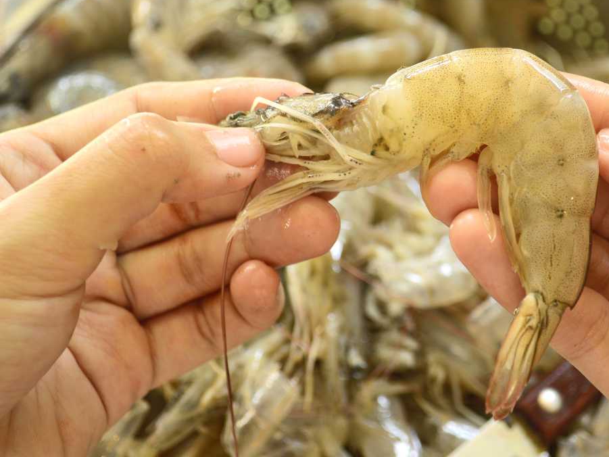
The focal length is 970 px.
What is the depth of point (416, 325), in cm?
35.2
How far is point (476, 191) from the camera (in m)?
0.26
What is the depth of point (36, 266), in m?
0.22
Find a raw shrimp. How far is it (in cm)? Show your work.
Location: (446, 132)
Edges: (258, 100), (589, 240)
Apparent size = sqrt((589 - 258)^2 + (240 - 100)^2) = 359 px
Physical size ≈ 9.2 cm
Depth = focal length * physical size / apparent size = 970 * 9.2 / 359 = 24.9 cm
